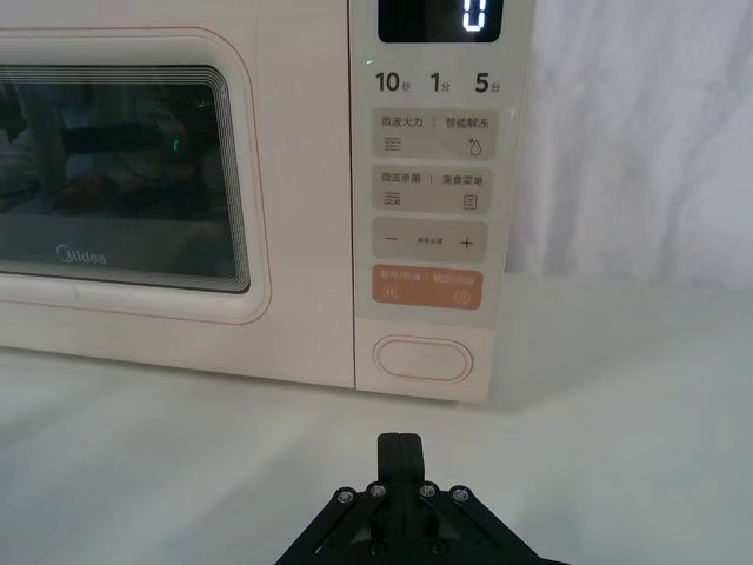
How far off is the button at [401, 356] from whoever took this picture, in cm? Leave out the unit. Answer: 27.0
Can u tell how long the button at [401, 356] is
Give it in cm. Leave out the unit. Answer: 5.8
